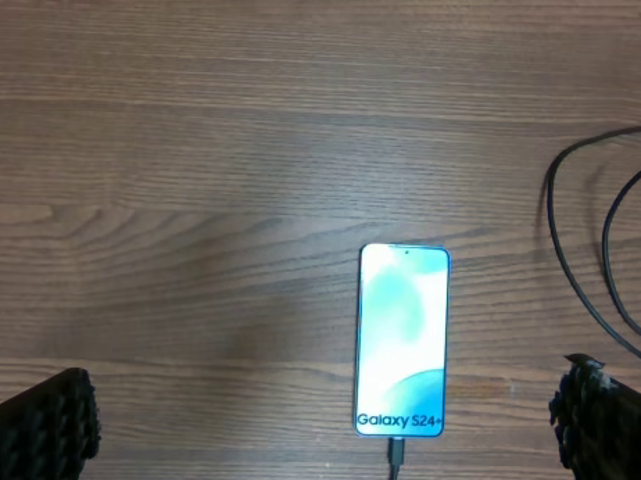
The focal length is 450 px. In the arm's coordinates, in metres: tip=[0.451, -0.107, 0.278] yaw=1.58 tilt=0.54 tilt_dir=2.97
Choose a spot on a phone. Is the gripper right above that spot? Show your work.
Phone: pixel (405, 269)
Going straight down, the gripper lands at: (276, 299)
Gap right in the image: about 0.106 m
Gap up in the image: about 0.024 m
Image right, in the arm's axes = (cos(yaw), sin(yaw)) = (cos(1.58), sin(1.58)) = (-0.009, 1.000)
Image up, in the arm's axes = (-sin(yaw), cos(yaw)) = (-1.000, -0.009)
Move = gap right * image right + gap up * image up = 0.106 * (-0.009, 1.000) + 0.024 * (-1.000, -0.009) = (-0.025, 0.106) m
Target = tip + move = (0.451, -0.107) + (-0.025, 0.106) = (0.426, -0.001) m
Distance to move = sqrt((-0.025)^2 + 0.106^2) = 0.109 m
Lined up (within 0.02 m)? 0.109 >= 0.02, so no
